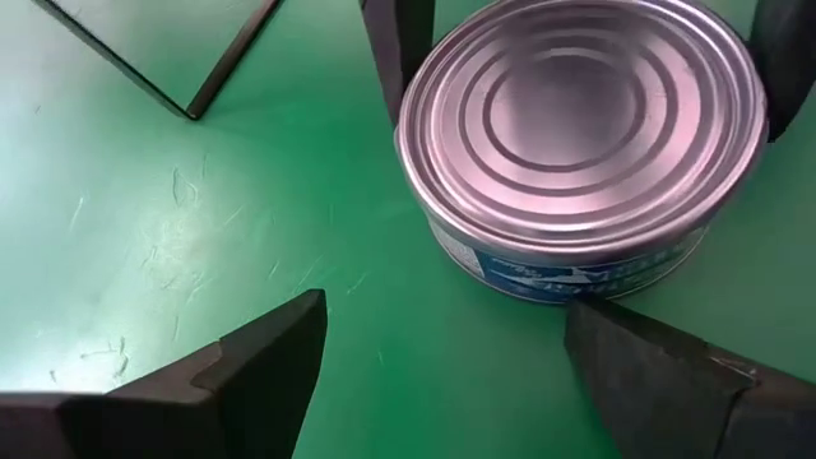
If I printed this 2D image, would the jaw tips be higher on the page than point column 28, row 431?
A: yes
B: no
A
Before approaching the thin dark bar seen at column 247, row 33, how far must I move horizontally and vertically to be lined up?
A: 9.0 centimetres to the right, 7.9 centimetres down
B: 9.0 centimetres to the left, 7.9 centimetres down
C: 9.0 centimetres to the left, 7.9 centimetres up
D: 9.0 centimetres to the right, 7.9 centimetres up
C
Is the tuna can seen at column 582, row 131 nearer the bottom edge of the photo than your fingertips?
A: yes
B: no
B
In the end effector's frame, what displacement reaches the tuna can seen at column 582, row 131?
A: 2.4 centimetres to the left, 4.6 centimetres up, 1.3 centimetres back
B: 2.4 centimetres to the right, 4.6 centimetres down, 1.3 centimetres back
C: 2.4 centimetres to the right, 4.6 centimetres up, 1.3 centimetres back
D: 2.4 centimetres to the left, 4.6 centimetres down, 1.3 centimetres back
C
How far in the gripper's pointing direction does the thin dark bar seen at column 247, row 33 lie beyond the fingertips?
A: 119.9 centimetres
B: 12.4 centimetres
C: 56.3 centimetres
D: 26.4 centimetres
B
